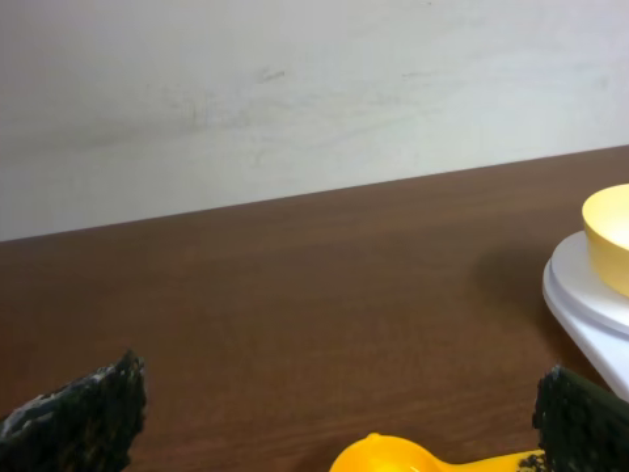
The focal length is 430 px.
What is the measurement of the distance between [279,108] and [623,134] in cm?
50.0

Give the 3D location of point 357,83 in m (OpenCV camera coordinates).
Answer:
(0.057, -0.200, 0.555)

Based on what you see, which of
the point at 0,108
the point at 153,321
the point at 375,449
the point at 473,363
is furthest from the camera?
the point at 0,108

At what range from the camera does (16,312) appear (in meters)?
0.48

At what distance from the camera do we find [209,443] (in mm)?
290

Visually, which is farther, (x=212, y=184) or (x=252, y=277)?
(x=212, y=184)

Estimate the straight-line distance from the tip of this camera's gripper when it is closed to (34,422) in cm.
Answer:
5.6

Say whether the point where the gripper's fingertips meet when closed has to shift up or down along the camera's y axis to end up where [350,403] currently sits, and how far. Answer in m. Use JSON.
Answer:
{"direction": "down", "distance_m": 0.084}

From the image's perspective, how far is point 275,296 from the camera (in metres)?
0.42

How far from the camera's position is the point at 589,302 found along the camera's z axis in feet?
0.94

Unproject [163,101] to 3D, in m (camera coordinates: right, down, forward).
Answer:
(-0.194, -0.174, 0.565)

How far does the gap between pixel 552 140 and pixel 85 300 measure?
25.12 inches

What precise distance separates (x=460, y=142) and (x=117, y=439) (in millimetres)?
589

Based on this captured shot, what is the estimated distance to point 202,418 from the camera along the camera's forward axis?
0.31m

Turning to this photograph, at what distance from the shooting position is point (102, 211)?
2.092 ft

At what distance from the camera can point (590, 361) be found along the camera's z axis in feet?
0.90

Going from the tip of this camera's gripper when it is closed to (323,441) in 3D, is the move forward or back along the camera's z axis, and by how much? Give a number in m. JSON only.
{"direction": "forward", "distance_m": 0.180}

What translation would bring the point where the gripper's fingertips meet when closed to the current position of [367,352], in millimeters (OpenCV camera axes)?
(36, 58, 242)

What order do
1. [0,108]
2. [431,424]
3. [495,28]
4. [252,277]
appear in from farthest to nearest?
[0,108]
[495,28]
[252,277]
[431,424]

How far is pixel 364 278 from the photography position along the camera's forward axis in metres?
0.42

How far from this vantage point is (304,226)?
54.3cm

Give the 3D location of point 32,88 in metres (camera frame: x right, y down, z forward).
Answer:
(-0.352, -0.185, 0.557)

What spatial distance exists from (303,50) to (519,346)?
0.42m

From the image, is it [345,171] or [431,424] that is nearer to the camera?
[431,424]

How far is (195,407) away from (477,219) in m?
0.35

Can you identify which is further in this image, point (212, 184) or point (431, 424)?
point (212, 184)

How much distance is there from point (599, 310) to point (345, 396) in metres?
0.19
